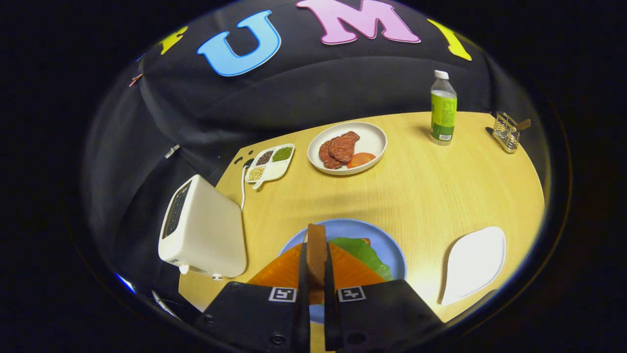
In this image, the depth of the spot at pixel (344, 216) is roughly 11.4 inches.
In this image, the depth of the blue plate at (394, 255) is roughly 7.5 inches.
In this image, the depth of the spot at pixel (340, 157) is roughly 14.2 inches.
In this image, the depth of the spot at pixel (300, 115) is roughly 22.3 inches.
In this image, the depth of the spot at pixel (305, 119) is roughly 22.9 inches.
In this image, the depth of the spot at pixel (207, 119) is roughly 23.7 inches.
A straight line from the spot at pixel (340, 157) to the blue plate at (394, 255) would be 10.2 inches long.
